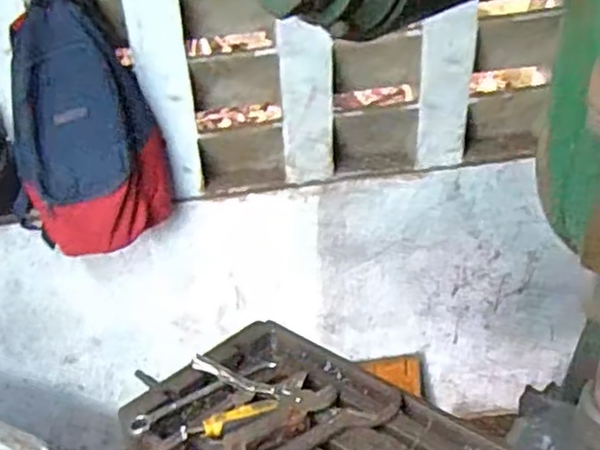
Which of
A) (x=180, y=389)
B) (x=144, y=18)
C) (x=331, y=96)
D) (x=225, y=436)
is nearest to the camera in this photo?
(x=225, y=436)

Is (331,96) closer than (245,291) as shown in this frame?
Yes

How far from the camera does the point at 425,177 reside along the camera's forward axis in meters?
1.686

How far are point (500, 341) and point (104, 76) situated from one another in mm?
1248

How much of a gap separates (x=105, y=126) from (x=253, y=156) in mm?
379

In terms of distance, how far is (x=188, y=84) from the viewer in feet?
4.968

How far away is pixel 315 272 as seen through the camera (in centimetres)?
173.8

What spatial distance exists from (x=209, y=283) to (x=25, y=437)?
60.0 cm

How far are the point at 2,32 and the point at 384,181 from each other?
939mm

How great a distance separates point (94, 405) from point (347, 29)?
1.730 meters

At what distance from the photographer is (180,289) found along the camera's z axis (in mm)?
1732

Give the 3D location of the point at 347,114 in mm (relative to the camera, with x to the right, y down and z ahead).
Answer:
(101, -244, 1599)

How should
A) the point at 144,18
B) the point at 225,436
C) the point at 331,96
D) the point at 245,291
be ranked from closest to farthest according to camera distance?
1. the point at 225,436
2. the point at 144,18
3. the point at 331,96
4. the point at 245,291

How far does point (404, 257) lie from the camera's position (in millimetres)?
1786

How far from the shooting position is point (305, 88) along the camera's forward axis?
154.0 centimetres

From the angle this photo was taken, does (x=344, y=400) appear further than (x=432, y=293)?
No

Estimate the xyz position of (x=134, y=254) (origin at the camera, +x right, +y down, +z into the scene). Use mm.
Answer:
(-414, 75, 1630)

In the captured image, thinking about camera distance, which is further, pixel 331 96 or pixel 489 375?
pixel 489 375

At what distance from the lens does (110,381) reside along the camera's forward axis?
1.861 meters

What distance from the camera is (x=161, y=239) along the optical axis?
163.7 cm

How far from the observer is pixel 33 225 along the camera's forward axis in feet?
5.089

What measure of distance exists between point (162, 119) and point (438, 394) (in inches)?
43.37

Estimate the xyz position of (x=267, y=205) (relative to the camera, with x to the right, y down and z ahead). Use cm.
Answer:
(-8.6, -4.2, 166.0)
